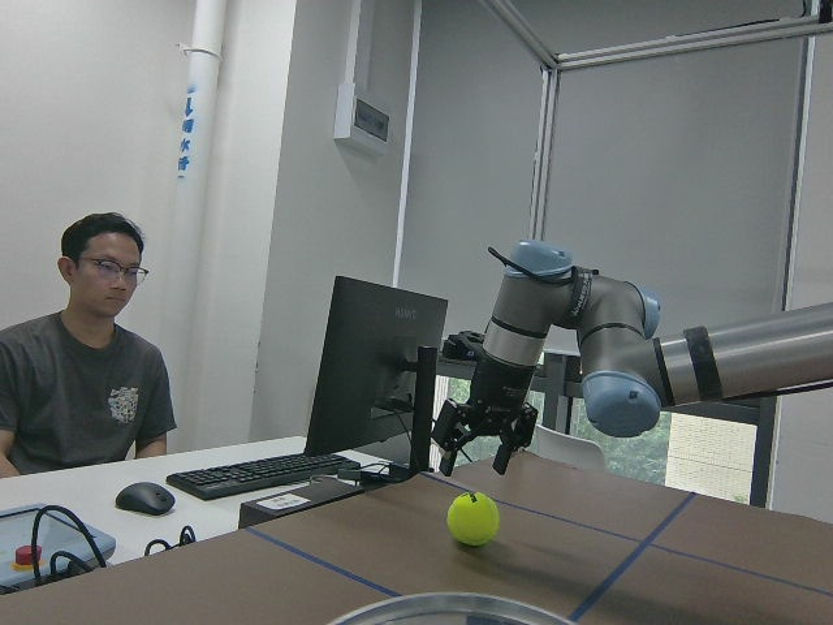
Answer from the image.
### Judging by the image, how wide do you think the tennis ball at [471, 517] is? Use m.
0.067 metres

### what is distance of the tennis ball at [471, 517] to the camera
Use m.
0.771 metres

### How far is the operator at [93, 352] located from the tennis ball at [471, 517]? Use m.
1.202 metres

